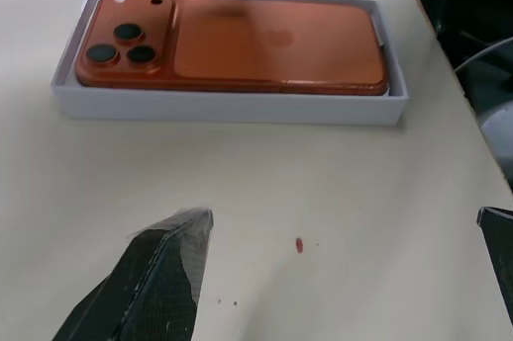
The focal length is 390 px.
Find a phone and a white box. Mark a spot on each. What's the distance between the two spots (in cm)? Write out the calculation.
Phone: pixel (150, 38), depth: about 21.2 cm
White box: pixel (79, 101), depth: about 19.9 cm
Offset in the image plane: about 4.9 cm
Depth offset = 21.2 - 19.9 = 1.3 cm
Total distance = sqrt(offset in the image plane^2 + depth offset^2) = sqrt(4.9^2 + 1.3^2) = 5.1 cm
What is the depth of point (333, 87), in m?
0.210
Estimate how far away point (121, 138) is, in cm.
20.4
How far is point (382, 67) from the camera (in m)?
0.223
